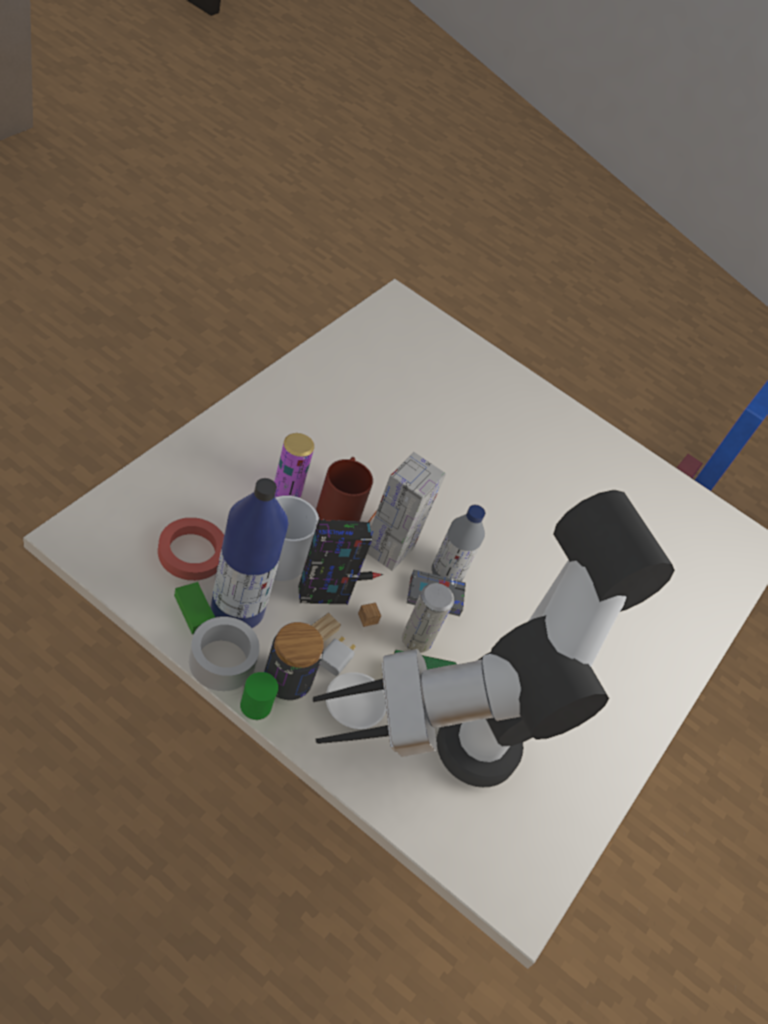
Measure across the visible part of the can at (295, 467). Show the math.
Physical size ≈ 4.9 cm
Opposite edges: (279, 463), (307, 470)
Apparent size = √((307 - 279)² + (470 - 463)²) = 29 px
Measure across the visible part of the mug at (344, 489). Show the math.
Physical size ≈ 7.8 cm
Opposite edges: (323, 483), (367, 497)
Apparent size = √((367 - 323)² + (497 - 483)²) = 46 px
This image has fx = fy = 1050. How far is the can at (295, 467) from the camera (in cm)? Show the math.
Depth = focal length × physical size / apparent size = 1050 × 4.9 / 29 = 177.4 cm
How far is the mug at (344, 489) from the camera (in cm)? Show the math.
Depth = focal length × physical size / apparent size = 1050 × 7.8 / 46 = 178.0 cm
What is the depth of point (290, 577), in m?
1.746
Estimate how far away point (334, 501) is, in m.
1.776
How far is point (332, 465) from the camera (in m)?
1.791
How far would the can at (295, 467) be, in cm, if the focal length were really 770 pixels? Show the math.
Depth = focal length × physical size / apparent size = 770 × 4.9 / 29 = 130.1 cm
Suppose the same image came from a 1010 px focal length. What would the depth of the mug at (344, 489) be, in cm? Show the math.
Depth = focal length × physical size / apparent size = 1010 × 7.8 / 46 = 171.3 cm
